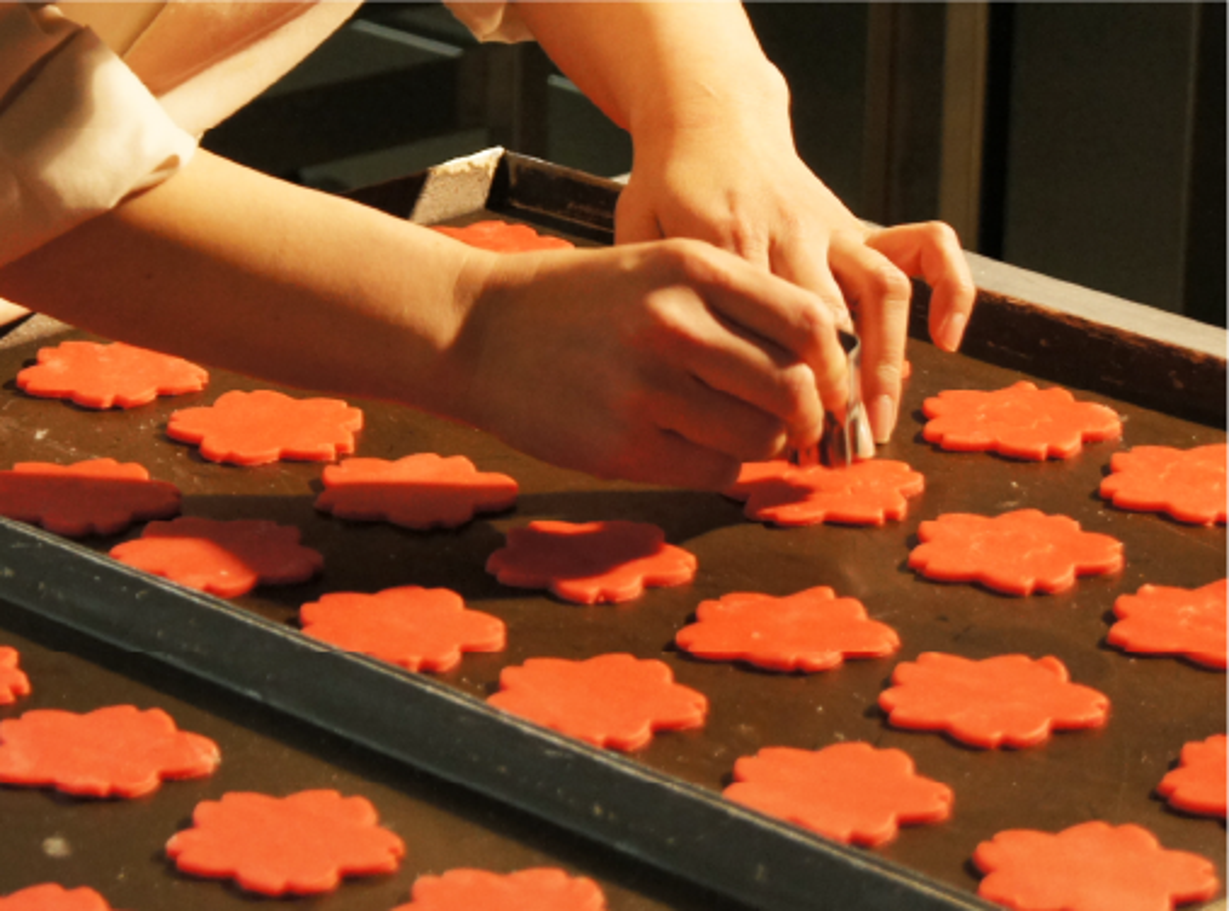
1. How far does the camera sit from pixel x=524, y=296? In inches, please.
about 32.8 inches
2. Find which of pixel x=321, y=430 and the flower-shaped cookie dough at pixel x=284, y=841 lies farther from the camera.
pixel x=321, y=430
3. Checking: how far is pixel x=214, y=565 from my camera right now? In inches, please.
about 34.4 inches
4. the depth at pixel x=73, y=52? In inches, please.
about 30.9 inches
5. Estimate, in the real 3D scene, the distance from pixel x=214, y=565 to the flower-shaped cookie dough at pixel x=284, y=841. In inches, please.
about 7.2 inches
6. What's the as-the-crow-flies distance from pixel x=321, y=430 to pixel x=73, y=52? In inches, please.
about 9.2 inches
